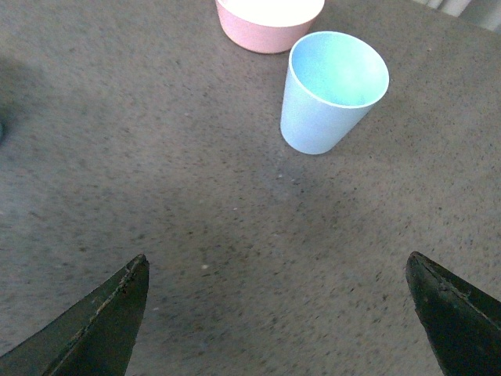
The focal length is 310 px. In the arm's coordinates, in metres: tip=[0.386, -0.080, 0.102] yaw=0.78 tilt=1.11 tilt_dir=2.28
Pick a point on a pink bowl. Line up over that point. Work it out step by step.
Pink bowl: pixel (263, 27)
Where the gripper would land: (227, 333)
Error right in the image ~ 0.012 m
Error up in the image ~ 0.264 m
Image right, in the arm's axes = (cos(yaw), sin(yaw)) = (cos(0.78), sin(0.78)) = (0.711, 0.703)
Image up, in the arm's axes = (-sin(yaw), cos(yaw)) = (-0.703, 0.711)
Move = error right * image right + error up * image up = 0.012 * (0.711, 0.703) + 0.264 * (-0.703, 0.711) = (-0.177, 0.196) m
Goal = tip + move = (0.386, -0.080) + (-0.177, 0.196) = (0.209, 0.116) m
Length of the move = sqrt((-0.177)**2 + 0.196**2) = 0.264 m
Already lined up (within 0.02 m)? 0.264 >= 0.02, so no
